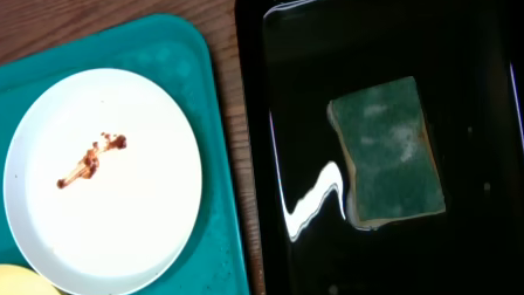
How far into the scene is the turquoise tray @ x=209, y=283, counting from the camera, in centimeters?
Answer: It's 30.5 centimeters away.
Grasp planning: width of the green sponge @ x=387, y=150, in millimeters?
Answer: I'd say 56 millimeters.
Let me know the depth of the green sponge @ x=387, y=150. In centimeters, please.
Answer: 26.7 centimeters, roughly.
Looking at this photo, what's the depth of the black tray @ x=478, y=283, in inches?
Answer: About 9.9 inches from the camera.
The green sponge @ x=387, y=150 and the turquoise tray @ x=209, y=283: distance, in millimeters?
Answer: About 170 millimeters apart.
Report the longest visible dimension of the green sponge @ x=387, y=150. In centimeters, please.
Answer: About 9.6 centimeters, I think.
